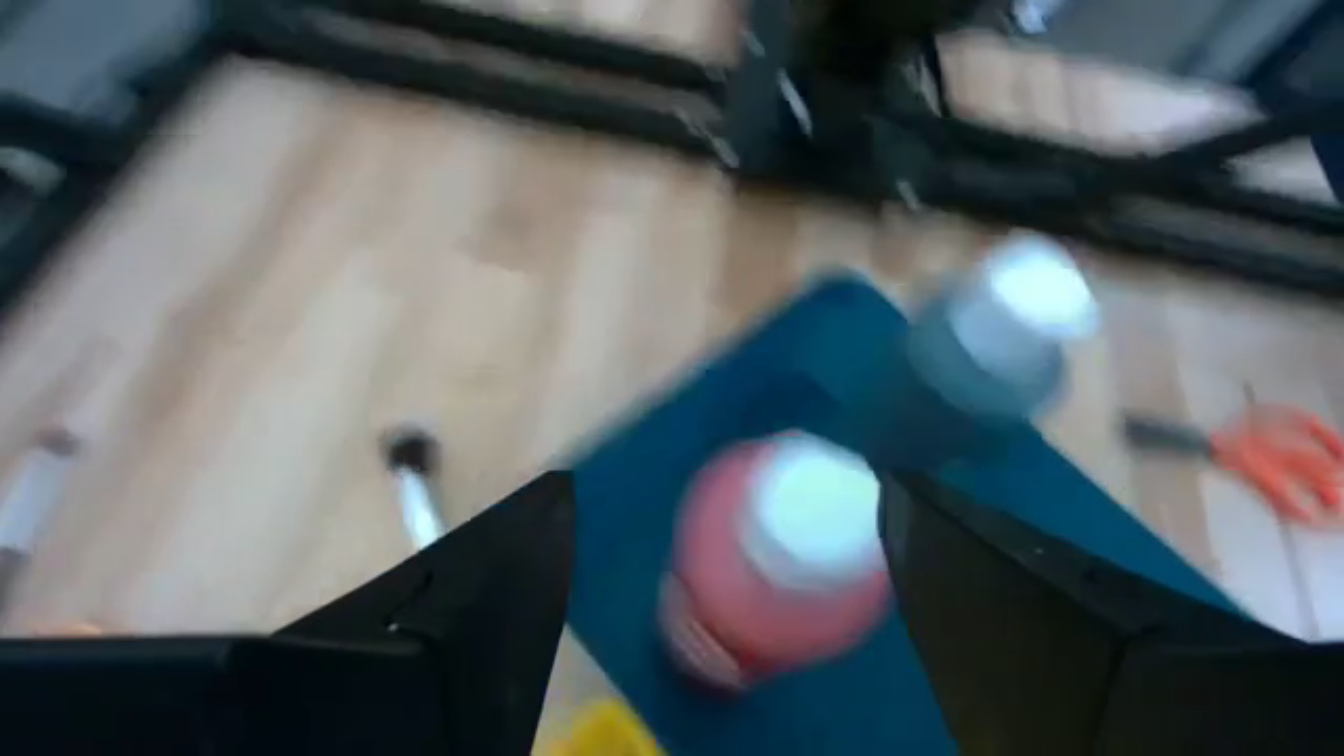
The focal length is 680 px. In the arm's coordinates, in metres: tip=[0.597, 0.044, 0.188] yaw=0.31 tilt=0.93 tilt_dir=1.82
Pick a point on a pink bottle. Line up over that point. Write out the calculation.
Pink bottle: at (778, 557)
Spot straight below the gripper: (699, 609)
Error right in the image ~ 0.015 m
Error up in the image ~ 0.004 m
Image right, in the arm's axes = (cos(yaw), sin(yaw)) = (cos(0.31), sin(0.31)) = (0.952, 0.305)
Image up, in the arm's axes = (-sin(yaw), cos(yaw)) = (-0.305, 0.952)
Move = error right * image right + error up * image up = 0.015 * (0.952, 0.305) + 0.004 * (-0.305, 0.952) = (0.013, 0.008) m
New position = tip + move = (0.597, 0.044) + (0.013, 0.008) = (0.610, 0.052) m
Distance to move = sqrt(0.013**2 + 0.008**2) = 0.015 m
Lined up before moving (within 0.02 m)? 0.015 < 0.02, so yes
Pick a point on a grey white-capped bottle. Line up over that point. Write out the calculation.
Grey white-capped bottle: at (998, 345)
Spot straight below the gripper: (699, 609)
Error right in the image ~ 0.078 m
Error up in the image ~ 0.062 m
Image right, in the arm's axes = (cos(yaw), sin(yaw)) = (cos(0.31), sin(0.31)) = (0.952, 0.305)
Image up, in the arm's axes = (-sin(yaw), cos(yaw)) = (-0.305, 0.952)
Move = error right * image right + error up * image up = 0.078 * (0.952, 0.305) + 0.062 * (-0.305, 0.952) = (0.055, 0.083) m
New position = tip + move = (0.597, 0.044) + (0.055, 0.083) = (0.652, 0.127) m
Distance to move = sqrt(0.055**2 + 0.083**2) = 0.100 m
Lined up before moving (within 0.02 m)? 0.100 >= 0.02, so no
